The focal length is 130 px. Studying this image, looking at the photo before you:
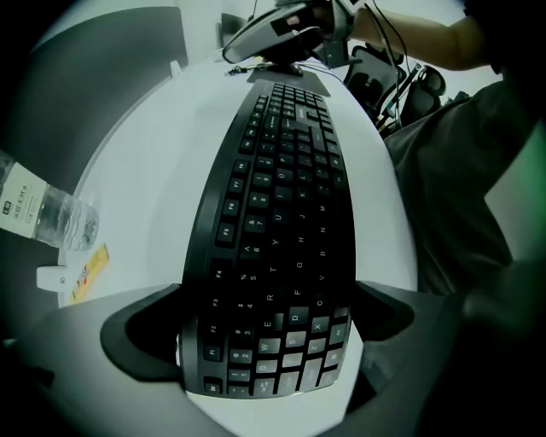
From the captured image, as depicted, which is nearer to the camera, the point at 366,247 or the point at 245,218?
the point at 245,218

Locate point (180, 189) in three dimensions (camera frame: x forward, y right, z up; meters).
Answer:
(0.123, -0.103, 0.033)

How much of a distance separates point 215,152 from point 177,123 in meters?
0.112

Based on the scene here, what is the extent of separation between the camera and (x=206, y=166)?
0.135 m

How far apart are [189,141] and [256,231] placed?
0.518ft

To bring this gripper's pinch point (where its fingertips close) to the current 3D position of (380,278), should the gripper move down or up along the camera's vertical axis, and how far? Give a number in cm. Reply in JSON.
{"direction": "down", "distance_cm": 2.1}

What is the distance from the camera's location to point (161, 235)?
10.6cm

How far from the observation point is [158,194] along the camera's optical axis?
0.117 metres

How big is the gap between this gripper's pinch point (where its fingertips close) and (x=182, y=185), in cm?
14.3

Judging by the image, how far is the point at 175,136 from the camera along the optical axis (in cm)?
14.3

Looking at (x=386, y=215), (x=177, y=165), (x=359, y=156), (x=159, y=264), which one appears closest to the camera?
(x=159, y=264)

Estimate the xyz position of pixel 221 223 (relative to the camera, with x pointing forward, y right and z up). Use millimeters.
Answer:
(106, -45, -4)

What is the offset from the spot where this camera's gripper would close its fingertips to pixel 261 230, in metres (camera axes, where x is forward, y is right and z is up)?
(0.000, -0.018, 0.043)

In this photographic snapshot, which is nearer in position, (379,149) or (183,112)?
(183,112)

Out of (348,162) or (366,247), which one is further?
(348,162)

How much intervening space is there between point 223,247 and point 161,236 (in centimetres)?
7.2

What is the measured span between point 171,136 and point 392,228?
1.154ft

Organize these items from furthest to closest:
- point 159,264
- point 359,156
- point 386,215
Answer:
point 359,156
point 386,215
point 159,264

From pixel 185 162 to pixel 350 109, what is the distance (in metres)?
0.372

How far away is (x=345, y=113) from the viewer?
0.220 m

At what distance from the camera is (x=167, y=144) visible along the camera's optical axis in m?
0.137

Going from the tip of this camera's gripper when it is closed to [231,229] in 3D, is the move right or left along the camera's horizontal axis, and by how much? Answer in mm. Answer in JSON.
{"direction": "left", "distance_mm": 43}

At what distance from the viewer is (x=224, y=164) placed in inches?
4.56

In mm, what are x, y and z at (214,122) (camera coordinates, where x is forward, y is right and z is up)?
(158, -89, 146)

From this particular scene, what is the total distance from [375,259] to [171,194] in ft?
0.826

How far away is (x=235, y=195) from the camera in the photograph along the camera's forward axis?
112 mm
